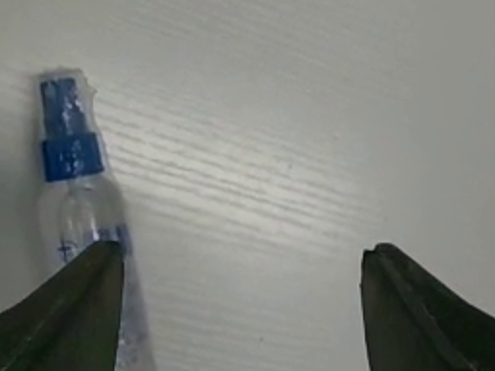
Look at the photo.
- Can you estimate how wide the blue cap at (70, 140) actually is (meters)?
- 0.018 m.
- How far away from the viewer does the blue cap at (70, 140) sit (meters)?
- 0.283 m.
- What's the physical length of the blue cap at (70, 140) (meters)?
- 0.040 m.
